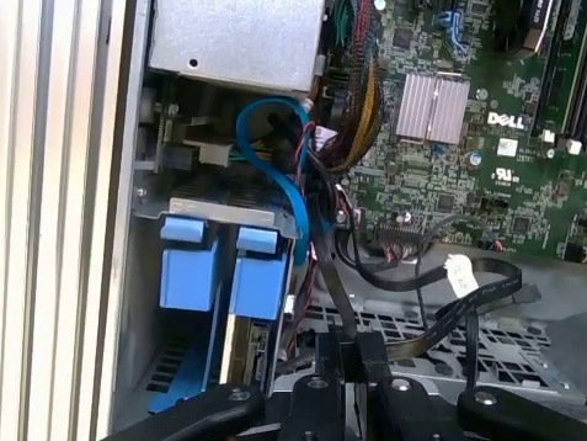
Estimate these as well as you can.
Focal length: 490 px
Input: How far would I have to move to get from the spot at pixel <219, 293> to the spot at pixel <510, 388> in a straight line? (Unit: cm) Digits only.
Output: 17.9
Input: Is the spot at pixel <259, 102> set back farther from the camera than the spot at pixel <17, 152>? Write 1 for yes and 0 for no.
Output: 0
Input: Need the farther of the spot at pixel <70, 334> and the spot at pixel <134, 97> from the camera.
Output: spot at pixel <70, 334>
Input: How do the spot at pixel <510, 388> and the spot at pixel <219, 293> compare, which is closer to the camera?
Output: spot at pixel <219, 293>
